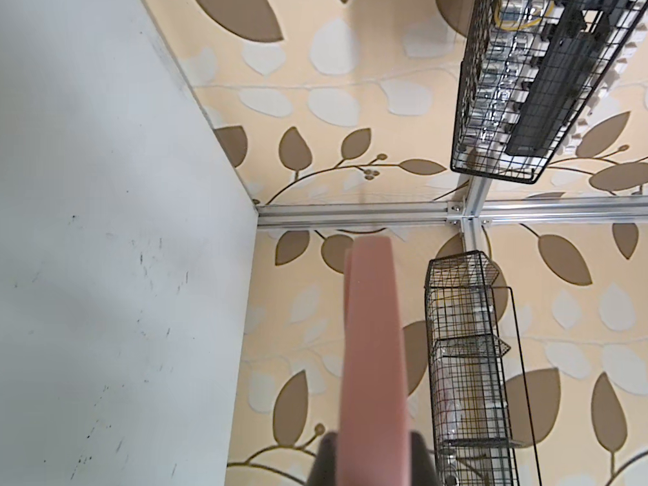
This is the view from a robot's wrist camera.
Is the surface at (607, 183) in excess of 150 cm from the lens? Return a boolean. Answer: False
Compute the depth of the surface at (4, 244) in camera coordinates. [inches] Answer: 11.6 in.
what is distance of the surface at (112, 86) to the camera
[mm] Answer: 399 mm.
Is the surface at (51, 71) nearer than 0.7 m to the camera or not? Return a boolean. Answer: True
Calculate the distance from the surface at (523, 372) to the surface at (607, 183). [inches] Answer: 14.2 in.
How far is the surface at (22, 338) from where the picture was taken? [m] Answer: 0.310 m.
